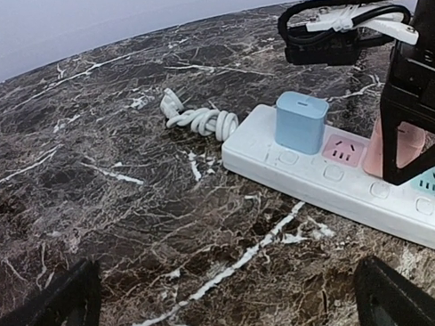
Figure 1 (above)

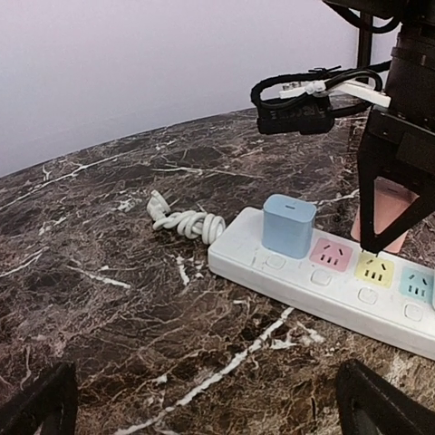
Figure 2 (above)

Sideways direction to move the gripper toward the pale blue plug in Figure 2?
Right
